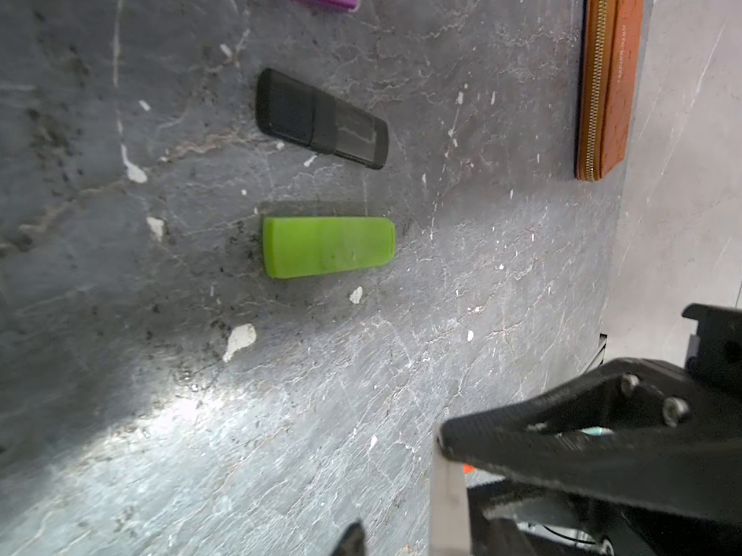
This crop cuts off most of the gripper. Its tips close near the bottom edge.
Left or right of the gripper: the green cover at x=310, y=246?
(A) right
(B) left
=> B
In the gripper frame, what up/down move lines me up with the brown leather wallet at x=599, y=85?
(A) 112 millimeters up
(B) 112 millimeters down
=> A
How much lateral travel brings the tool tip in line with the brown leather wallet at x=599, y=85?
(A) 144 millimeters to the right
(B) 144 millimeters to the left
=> A
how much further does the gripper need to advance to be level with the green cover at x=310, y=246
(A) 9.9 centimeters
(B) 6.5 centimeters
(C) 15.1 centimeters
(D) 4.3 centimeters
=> B
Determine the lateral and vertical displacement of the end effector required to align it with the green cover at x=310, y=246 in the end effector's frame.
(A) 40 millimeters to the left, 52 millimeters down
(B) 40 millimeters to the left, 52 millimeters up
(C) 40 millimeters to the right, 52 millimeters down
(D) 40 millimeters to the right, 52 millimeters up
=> B
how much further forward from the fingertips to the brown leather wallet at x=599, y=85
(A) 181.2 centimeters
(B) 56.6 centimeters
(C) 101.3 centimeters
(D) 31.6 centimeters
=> D
